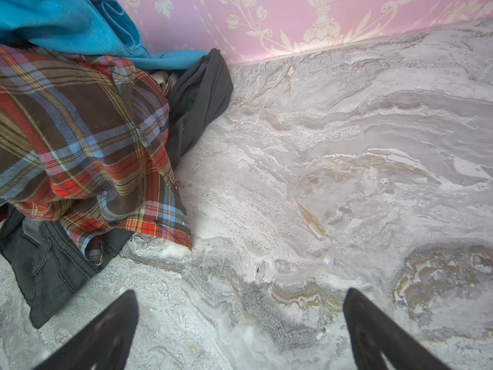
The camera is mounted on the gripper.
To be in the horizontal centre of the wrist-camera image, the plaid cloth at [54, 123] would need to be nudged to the right.
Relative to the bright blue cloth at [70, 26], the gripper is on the right.
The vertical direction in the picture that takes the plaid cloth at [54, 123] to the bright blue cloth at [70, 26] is up.
